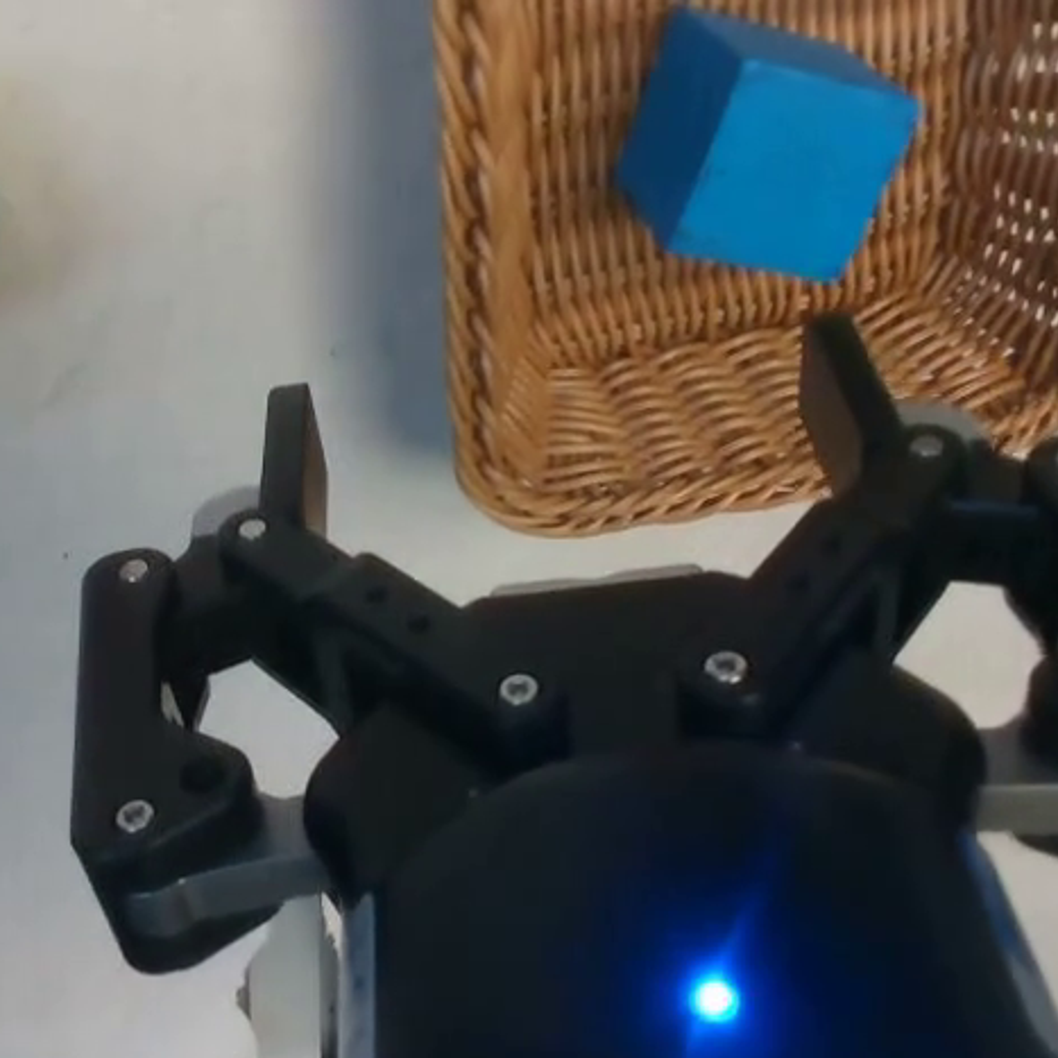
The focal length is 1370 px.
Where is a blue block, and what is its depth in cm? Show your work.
Position in the image: (764, 148)
Endpoints: (639, 110), (881, 192)
Size in pixels = √((881 - 639)² + (192 - 110)²) = 256 px
True size ≈ 6.7 cm
Distance from the camera = focal length · true size / size in pixels = 1370 · 6.7 / 256 = 35.9 cm
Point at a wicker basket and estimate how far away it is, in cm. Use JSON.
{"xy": [624, 374], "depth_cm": 42.5}
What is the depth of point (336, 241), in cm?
40.3
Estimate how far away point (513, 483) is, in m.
0.390
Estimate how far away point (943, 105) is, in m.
0.398
